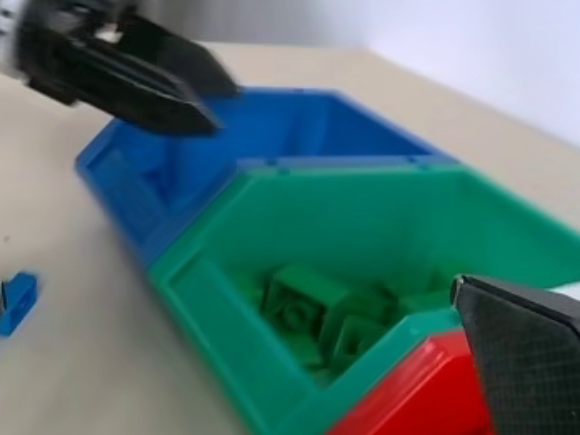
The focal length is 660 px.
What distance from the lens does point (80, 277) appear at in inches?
12.87

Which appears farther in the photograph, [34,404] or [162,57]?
[162,57]

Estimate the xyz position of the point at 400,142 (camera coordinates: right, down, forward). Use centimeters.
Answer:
(6.1, -4.2, 38.7)

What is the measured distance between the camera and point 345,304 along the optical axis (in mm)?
302

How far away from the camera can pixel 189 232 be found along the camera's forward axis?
29.0cm

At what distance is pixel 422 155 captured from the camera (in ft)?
1.19

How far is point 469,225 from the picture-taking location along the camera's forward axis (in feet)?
1.15

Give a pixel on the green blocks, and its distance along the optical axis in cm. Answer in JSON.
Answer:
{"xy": [330, 314], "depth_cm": 29.3}

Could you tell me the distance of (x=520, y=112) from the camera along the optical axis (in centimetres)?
81.1

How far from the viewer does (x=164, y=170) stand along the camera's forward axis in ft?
1.29

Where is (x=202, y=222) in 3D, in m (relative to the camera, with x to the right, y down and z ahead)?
(-0.039, 0.002, 0.290)

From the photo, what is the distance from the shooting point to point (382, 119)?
1.337ft

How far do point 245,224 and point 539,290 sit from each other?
8.28 inches

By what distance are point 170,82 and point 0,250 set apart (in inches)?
5.44

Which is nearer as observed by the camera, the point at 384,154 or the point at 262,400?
the point at 262,400

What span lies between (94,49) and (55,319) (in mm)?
123

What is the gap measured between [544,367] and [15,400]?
0.717 ft

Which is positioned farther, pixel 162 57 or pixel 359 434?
pixel 162 57
